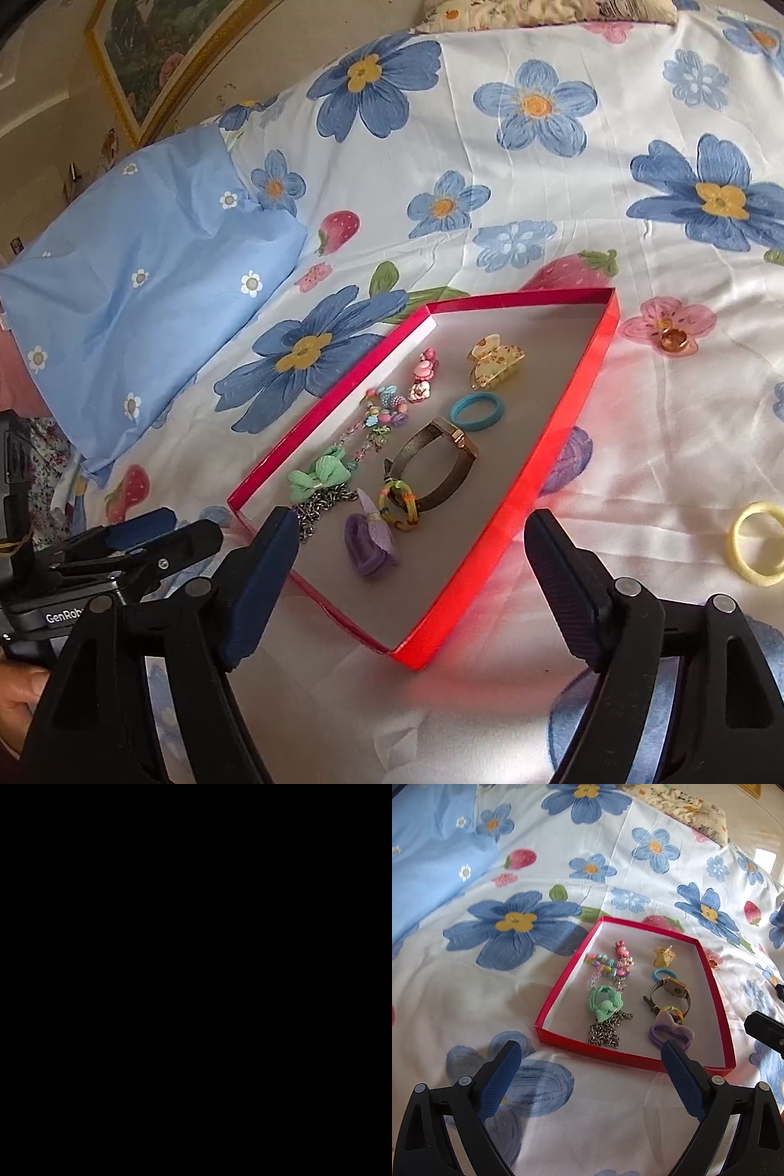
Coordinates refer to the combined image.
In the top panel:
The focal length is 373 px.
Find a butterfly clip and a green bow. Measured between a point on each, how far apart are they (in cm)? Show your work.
Butterfly clip: at (495, 362), depth ≈ 26.2 cm
Green bow: at (321, 477), depth ≈ 25.3 cm
Offset across the image ≈ 14.8 cm
Depth offset = 26.2 - 25.3 = 0.9 cm
Total distance = sqrt(offset across the image^2 + depth offset^2) = sqrt(14.8^2 + 0.9^2) = 14.8 cm
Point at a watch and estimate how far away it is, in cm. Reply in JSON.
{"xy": [438, 464], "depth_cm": 23.4}
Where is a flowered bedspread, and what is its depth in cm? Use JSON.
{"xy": [613, 181], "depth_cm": 39.4}
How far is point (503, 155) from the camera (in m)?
0.450
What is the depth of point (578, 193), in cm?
42.3
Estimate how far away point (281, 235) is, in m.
0.674
